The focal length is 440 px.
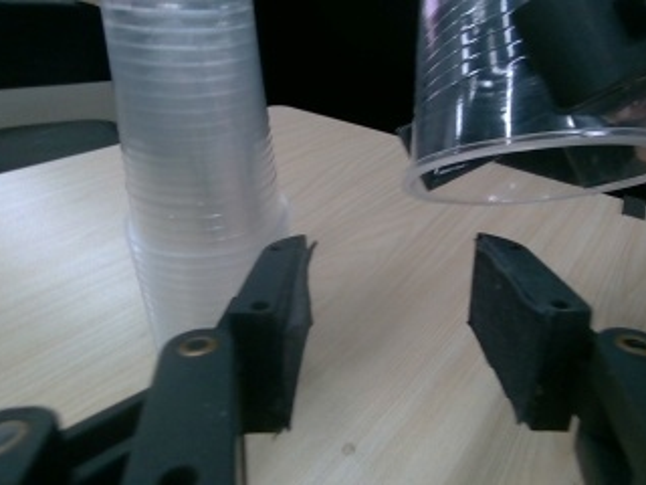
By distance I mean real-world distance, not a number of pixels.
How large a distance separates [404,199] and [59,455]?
0.382 m

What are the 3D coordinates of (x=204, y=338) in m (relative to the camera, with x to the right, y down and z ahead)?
(-0.019, 0.016, 0.074)

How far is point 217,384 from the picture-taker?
62 millimetres

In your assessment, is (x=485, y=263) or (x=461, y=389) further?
(x=461, y=389)

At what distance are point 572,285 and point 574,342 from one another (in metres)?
0.273

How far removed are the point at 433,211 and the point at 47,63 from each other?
79.8 cm

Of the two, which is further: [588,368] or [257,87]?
[257,87]

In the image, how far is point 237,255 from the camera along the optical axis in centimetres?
17.7

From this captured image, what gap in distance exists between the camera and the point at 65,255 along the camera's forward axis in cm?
33.3

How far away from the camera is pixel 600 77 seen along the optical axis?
78 millimetres

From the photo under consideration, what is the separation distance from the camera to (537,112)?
0.091 m

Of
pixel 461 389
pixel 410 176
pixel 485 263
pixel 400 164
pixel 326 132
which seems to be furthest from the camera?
pixel 326 132

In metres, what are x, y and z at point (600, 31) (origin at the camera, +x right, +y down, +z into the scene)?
(0.051, -0.039, 0.077)

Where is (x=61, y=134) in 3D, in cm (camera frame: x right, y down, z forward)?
(-70.0, -29.1, 120.7)

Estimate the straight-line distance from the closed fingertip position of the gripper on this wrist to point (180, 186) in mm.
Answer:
89

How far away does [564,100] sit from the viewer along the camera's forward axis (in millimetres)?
83

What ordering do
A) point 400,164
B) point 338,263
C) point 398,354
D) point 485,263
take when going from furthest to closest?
1. point 400,164
2. point 338,263
3. point 398,354
4. point 485,263

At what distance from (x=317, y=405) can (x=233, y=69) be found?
15.9cm

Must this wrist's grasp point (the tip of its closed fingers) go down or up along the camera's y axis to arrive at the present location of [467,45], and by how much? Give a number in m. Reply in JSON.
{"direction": "up", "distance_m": 0.054}

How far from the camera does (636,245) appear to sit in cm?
35.0

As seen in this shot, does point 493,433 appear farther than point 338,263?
No

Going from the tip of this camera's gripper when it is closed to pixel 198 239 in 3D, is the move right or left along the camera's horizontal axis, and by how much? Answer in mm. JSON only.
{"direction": "left", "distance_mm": 64}

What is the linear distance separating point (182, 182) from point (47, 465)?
11.8cm

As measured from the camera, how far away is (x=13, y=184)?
0.437 meters

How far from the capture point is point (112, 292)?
0.297 metres

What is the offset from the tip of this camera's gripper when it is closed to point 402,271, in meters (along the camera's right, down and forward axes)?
(0.042, 0.015, 0.206)

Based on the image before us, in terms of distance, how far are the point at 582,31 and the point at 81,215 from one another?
1.316ft
